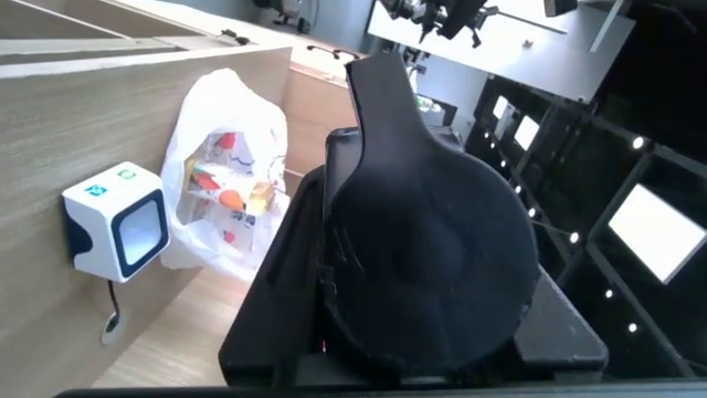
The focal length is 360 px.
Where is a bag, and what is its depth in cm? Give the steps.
Position in the image: (227, 149)
Endpoints: (225, 70), (225, 271)
Apparent span = 271 - 70 = 201 px
Actual span ~ 33.8 cm
Depth = focal length * actual span / apparent span = 360 * 33.8 / 201 = 60.5 cm
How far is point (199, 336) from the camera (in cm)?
66.5
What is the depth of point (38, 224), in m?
0.375
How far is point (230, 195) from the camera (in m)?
0.583
